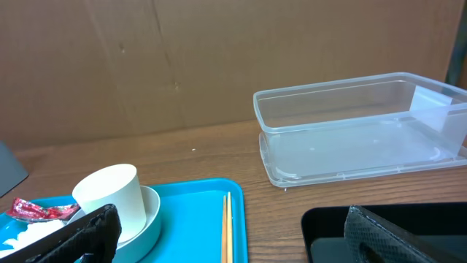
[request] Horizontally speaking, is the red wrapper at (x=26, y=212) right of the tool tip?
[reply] No.
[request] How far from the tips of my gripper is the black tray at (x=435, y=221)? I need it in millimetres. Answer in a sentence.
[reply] Measured from the fingertips, the black tray at (x=435, y=221) is 281 millimetres away.
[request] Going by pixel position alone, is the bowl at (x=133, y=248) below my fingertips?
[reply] Yes.
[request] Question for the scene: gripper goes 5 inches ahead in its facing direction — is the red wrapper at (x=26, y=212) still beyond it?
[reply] Yes.
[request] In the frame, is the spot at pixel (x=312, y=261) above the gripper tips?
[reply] No.
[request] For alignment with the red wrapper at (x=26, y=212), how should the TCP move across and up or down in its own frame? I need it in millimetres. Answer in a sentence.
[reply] To line the gripper up with the red wrapper at (x=26, y=212) in its own frame, it should move 322 millimetres left and 198 millimetres down.
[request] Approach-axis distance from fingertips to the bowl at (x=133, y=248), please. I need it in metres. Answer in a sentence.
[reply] The gripper's remaining advance to be level with the bowl at (x=133, y=248) is 0.116 metres.
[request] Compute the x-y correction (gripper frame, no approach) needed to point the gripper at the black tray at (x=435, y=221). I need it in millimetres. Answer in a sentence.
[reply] The alignment correction needed for the black tray at (x=435, y=221) in the gripper's frame is 221 millimetres right and 125 millimetres down.
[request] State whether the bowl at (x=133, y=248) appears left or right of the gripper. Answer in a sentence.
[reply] Relative to the end effector, the bowl at (x=133, y=248) falls on the left.
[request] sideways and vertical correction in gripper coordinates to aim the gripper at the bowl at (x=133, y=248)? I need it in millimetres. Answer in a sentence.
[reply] To center the bowl at (x=133, y=248) on the tool axis, the gripper moves 112 millimetres left and 164 millimetres down.
